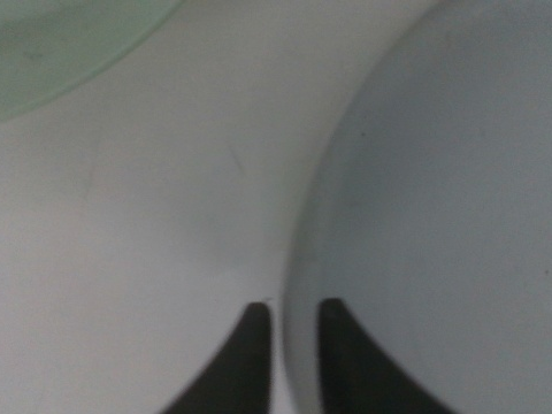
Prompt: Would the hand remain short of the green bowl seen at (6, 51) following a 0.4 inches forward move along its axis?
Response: Yep

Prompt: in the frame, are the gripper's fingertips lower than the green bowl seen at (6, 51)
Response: Yep

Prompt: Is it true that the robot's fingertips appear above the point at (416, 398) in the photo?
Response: Yep

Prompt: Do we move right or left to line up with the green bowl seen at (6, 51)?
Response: left

